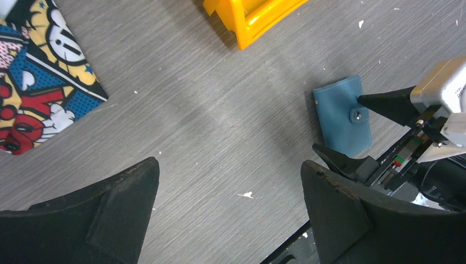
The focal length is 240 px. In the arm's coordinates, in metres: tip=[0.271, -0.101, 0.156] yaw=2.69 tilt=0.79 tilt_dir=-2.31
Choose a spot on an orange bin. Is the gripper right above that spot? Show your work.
Orange bin: at (249, 16)
Going straight down, the gripper lands at: (199, 134)
Offset right in the picture: about 0.047 m
Offset up in the picture: about 0.123 m
Picture right, in the arm's axes = (cos(yaw), sin(yaw)) = (cos(2.69), sin(2.69)) = (-0.900, 0.436)
Picture up, in the arm's axes = (-sin(yaw), cos(yaw)) = (-0.436, -0.900)
Move = offset right * picture right + offset up * picture up = 0.047 * (-0.900, 0.436) + 0.123 * (-0.436, -0.900) = (-0.096, -0.090) m
New position = tip + move = (0.271, -0.101) + (-0.096, -0.090) = (0.175, -0.191) m
Length of the move = sqrt((-0.096)^2 + (-0.090)^2) = 0.132 m
Lined up (within 0.02 m)? 0.132 >= 0.02, so no
